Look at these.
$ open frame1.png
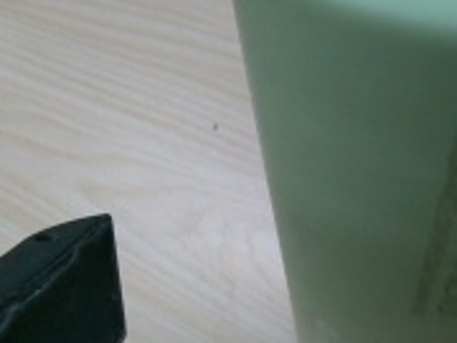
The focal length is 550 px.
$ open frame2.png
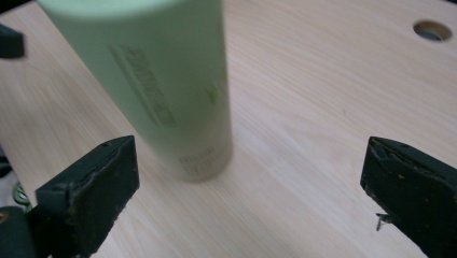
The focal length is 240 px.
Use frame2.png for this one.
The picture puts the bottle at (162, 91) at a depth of 0.126m.
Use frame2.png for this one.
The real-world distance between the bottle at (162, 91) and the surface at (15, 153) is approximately 0.250m.
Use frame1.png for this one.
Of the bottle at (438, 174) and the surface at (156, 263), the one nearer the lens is the bottle at (438, 174).
